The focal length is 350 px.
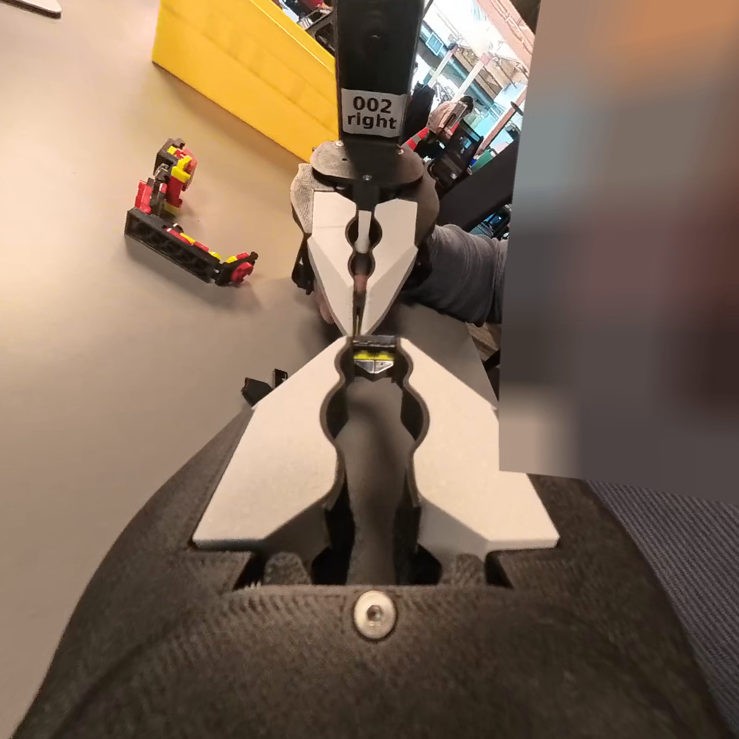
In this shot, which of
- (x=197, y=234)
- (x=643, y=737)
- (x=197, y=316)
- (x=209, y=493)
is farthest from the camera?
(x=197, y=234)

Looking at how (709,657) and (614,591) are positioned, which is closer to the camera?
(614,591)

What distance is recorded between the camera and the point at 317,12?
217.2 centimetres

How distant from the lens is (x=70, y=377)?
5.33 inches

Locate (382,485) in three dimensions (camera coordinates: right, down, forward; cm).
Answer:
(0.8, 6.5, 19.6)

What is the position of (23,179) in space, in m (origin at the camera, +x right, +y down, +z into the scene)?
(-0.172, -0.094, 0.181)

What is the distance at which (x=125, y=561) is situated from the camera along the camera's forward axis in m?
0.061

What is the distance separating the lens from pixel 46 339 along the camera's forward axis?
0.457 ft

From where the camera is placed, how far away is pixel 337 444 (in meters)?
0.195

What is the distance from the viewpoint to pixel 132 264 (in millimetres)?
189

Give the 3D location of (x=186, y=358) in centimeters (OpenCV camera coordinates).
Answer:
(-8.8, -0.5, 17.2)

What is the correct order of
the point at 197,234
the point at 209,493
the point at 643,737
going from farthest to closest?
the point at 197,234 → the point at 209,493 → the point at 643,737

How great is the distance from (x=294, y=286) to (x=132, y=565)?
0.765 feet

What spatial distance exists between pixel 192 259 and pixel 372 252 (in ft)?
0.348

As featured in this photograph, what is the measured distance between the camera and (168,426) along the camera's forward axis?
0.477 ft

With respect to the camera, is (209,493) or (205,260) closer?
(209,493)

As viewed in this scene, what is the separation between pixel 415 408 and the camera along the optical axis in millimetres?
102

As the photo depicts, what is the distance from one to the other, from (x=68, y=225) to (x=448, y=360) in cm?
29.8

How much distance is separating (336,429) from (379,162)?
0.196 metres

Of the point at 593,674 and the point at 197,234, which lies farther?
the point at 197,234

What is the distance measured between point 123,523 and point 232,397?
69 mm

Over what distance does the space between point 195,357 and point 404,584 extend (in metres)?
0.148

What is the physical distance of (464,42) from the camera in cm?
500.4
